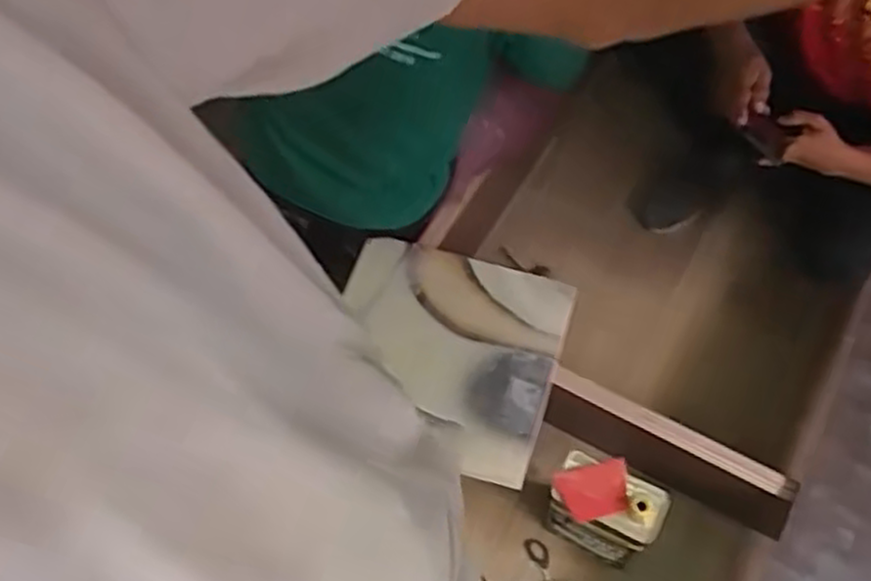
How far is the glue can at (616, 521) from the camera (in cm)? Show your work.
Edges: (553, 473), (655, 539)
Real size ≈ 20.0 cm
Size in the image = √((655 − 553)² + (539 − 473)²) = 121 px
Focal length ≈ 770 px
Depth = focal length × real size / size in the image = 770 × 20.0 / 121 = 127.3 cm
